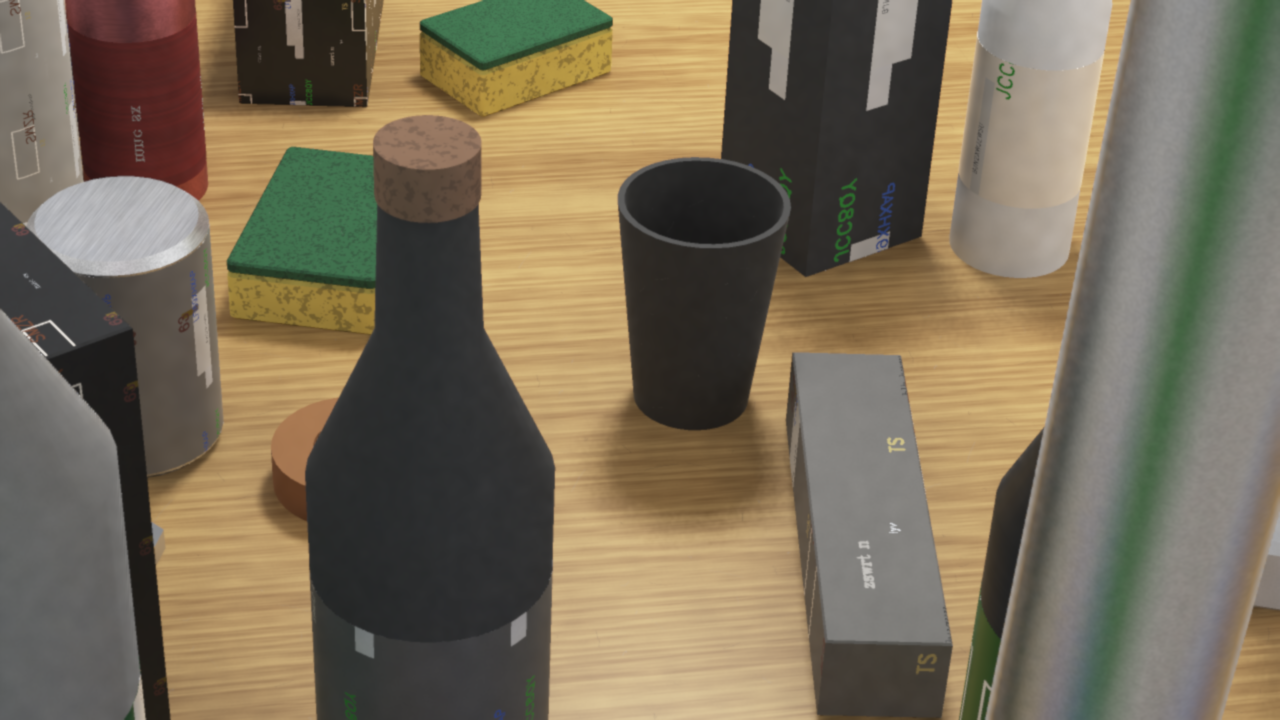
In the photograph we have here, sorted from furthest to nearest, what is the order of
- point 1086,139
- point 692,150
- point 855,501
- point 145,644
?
1. point 692,150
2. point 1086,139
3. point 855,501
4. point 145,644

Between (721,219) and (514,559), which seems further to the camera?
(721,219)

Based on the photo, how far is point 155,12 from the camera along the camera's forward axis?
1.124m

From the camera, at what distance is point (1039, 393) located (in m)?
1.094

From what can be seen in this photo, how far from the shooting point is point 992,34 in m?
1.113

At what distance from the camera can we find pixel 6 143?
1075mm

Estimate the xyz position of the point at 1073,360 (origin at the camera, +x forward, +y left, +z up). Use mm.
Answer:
(475, -86, 0)

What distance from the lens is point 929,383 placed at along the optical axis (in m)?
1.097

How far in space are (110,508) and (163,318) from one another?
33.8 centimetres

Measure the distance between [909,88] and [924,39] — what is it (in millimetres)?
25

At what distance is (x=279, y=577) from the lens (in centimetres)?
96.7

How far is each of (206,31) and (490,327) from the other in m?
0.333

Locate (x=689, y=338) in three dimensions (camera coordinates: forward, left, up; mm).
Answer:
(1024, -21, 9)

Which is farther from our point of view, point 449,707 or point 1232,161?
point 449,707

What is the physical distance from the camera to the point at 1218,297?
0.444m

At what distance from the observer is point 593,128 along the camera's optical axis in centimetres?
127.5

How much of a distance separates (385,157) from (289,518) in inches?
14.70
